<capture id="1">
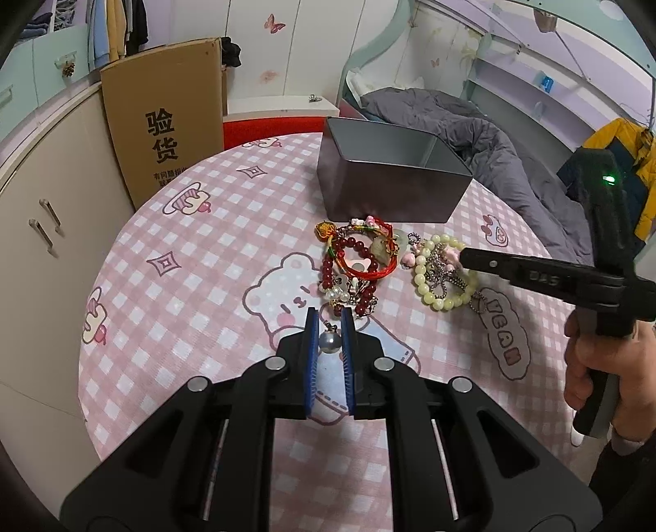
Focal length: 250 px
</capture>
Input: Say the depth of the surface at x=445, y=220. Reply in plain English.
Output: The surface at x=445, y=220 has a depth from the camera of 26.4 cm.
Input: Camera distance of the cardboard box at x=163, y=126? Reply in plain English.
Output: The cardboard box at x=163, y=126 sits 67.4 cm from the camera.
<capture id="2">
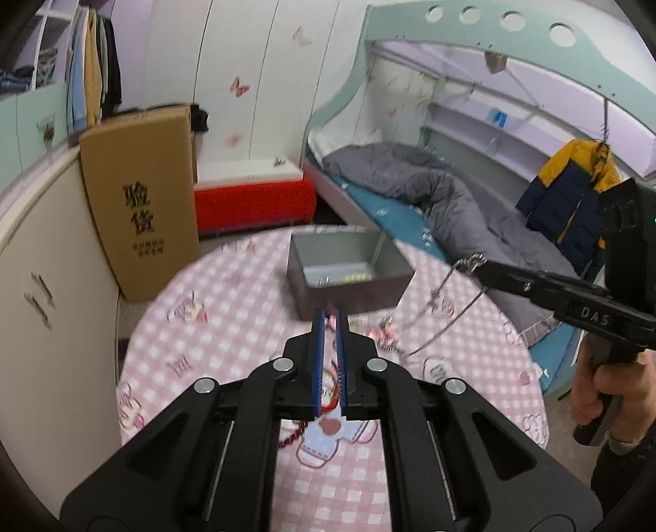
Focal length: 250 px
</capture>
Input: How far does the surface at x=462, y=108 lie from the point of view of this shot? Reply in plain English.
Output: The estimated depth of the surface at x=462, y=108 from the camera is 164.0 cm.
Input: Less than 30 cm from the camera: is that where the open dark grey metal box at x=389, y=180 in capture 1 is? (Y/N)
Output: Y
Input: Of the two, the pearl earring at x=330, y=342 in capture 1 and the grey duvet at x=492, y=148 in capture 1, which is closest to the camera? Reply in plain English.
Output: Looking at the pearl earring at x=330, y=342 in capture 1 and the grey duvet at x=492, y=148 in capture 1, what sits nearer the lens is the pearl earring.
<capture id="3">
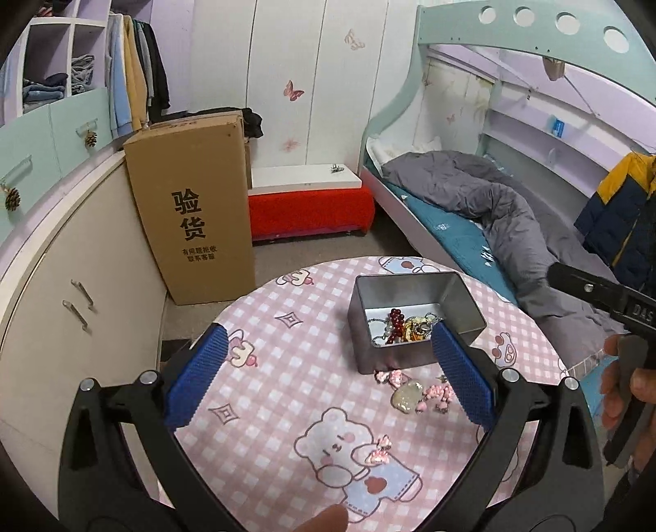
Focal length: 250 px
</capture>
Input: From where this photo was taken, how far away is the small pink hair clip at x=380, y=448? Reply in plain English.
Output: The estimated depth of the small pink hair clip at x=380, y=448 from the camera is 19.0 cm.
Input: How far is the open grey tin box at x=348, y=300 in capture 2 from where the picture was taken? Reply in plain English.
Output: As far as I can tell, the open grey tin box at x=348, y=300 in capture 2 is 29.4 cm from the camera.
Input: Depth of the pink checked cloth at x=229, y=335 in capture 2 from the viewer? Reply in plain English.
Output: Along the camera's viewing axis, the pink checked cloth at x=229, y=335 in capture 2 is 26.2 cm out.
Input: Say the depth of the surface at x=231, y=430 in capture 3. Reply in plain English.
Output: As far as I can tell, the surface at x=231, y=430 in capture 3 is 19.1 cm from the camera.
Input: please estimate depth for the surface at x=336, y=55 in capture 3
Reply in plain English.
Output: The surface at x=336, y=55 in capture 3 is at a depth of 115.9 cm.
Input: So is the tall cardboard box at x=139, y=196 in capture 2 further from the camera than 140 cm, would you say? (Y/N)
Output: N
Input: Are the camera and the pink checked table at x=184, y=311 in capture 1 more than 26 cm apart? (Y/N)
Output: N
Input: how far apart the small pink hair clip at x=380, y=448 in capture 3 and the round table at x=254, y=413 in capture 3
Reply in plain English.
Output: A straight line from the small pink hair clip at x=380, y=448 in capture 3 to the round table at x=254, y=413 in capture 3 would be 13.0 cm long.
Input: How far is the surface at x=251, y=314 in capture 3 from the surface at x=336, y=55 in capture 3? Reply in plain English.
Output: The estimated distance from the surface at x=336, y=55 in capture 3 to the surface at x=251, y=314 in capture 3 is 151.9 cm.
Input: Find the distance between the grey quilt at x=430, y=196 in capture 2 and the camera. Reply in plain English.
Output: Relative to the camera, the grey quilt at x=430, y=196 in capture 2 sits at a depth of 121.6 cm.
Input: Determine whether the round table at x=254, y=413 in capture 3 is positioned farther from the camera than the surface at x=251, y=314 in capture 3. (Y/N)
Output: N
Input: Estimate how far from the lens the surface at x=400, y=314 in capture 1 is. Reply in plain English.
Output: The camera depth at the surface at x=400, y=314 in capture 1 is 18.6 cm.
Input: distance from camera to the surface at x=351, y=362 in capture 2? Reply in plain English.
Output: The camera sees the surface at x=351, y=362 in capture 2 at a depth of 8.2 cm.
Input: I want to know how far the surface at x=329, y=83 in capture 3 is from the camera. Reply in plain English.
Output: Measured from the camera, the surface at x=329, y=83 in capture 3 is 127.8 cm away.
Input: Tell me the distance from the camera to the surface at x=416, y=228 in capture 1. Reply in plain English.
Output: The estimated depth of the surface at x=416, y=228 in capture 1 from the camera is 25.3 cm.
